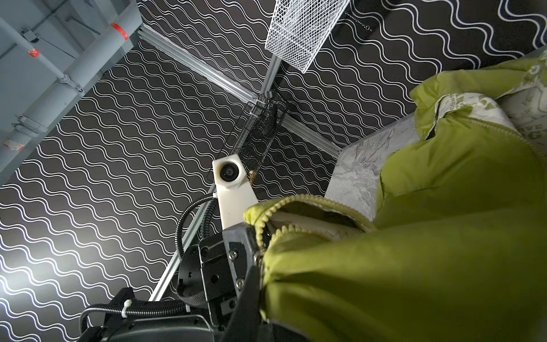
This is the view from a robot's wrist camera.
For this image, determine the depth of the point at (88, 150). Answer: 644 millimeters.
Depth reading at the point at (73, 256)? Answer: 577 millimeters.
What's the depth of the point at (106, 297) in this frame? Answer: 577 millimeters.
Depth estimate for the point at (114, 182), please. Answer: 645 millimeters.
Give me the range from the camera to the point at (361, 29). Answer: 443 millimeters.
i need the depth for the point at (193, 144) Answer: 737 millimeters.
